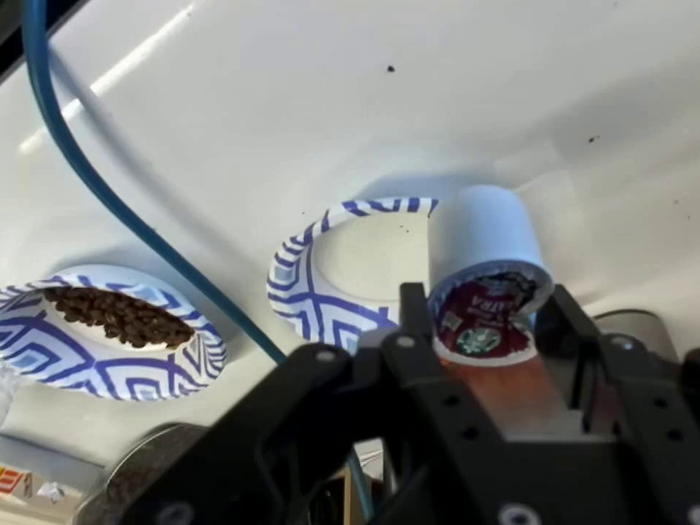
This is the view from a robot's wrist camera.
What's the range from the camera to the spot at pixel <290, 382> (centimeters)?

11.1

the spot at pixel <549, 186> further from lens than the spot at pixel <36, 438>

no

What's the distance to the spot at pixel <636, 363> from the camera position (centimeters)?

11.5

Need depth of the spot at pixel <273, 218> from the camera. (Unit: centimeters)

32.2

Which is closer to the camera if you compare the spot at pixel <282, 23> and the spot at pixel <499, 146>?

spot at pixel <282, 23>

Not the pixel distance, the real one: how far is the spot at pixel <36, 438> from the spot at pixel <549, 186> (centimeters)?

55.9

